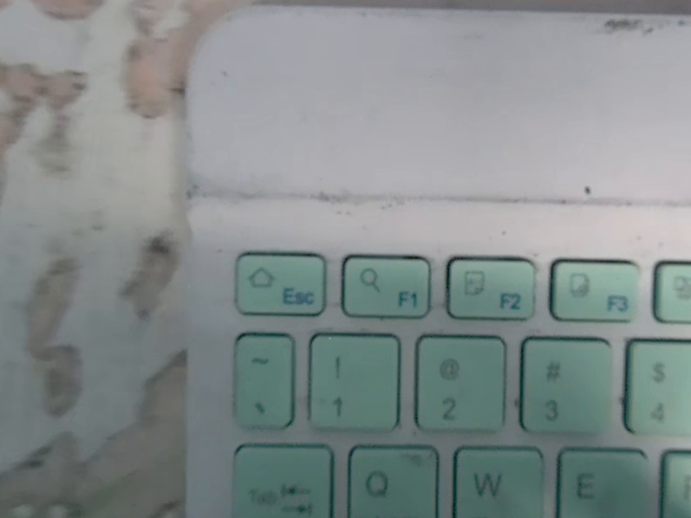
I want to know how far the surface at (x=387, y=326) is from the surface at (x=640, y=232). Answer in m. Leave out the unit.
0.04

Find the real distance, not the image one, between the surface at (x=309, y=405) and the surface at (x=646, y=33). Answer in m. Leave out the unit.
0.08

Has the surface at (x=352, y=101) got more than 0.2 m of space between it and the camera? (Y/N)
N

